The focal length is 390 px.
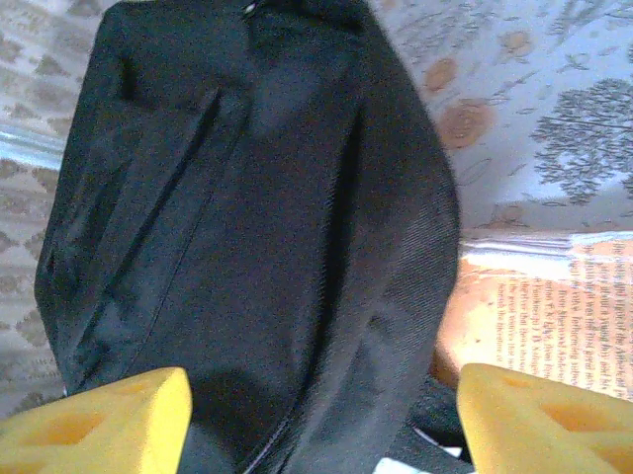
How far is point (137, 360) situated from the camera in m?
0.253

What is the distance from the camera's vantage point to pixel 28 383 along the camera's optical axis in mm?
622

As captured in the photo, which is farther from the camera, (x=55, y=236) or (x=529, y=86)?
(x=55, y=236)

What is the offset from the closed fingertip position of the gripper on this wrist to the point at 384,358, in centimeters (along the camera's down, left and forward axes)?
(1.5, -2.6, 6.5)

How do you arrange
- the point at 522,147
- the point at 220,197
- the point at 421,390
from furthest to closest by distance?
the point at 220,197
the point at 522,147
the point at 421,390

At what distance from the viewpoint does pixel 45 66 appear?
547 millimetres

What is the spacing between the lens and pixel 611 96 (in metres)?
0.181

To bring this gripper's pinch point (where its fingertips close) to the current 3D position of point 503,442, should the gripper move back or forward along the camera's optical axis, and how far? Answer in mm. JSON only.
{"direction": "back", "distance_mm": 20}

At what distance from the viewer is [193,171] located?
0.259m

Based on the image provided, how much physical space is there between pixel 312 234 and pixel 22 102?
677 mm

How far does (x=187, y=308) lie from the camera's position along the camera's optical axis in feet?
0.766

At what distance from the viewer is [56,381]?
0.651m

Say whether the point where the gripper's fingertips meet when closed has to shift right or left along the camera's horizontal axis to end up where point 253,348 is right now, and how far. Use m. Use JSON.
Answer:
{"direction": "left", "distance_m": 0.032}

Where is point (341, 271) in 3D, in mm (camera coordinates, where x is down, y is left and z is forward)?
(13, -9, 148)

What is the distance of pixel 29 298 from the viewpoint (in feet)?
2.146

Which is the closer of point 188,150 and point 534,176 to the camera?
point 534,176

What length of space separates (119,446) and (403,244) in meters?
0.113

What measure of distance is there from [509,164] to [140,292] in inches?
9.36

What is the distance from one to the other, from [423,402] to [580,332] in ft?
0.244

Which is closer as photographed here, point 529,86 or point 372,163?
point 372,163

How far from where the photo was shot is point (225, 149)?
252mm

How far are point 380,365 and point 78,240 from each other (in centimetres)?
24.9

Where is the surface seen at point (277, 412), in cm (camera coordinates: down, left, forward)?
(6.8, 1.6, 14.8)

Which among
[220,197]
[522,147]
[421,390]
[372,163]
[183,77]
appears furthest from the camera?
[183,77]

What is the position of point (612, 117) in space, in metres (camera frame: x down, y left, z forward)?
(-0.056, -0.138, 0.180)

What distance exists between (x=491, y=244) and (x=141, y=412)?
163 mm

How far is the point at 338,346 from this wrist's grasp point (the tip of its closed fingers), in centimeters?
5.0
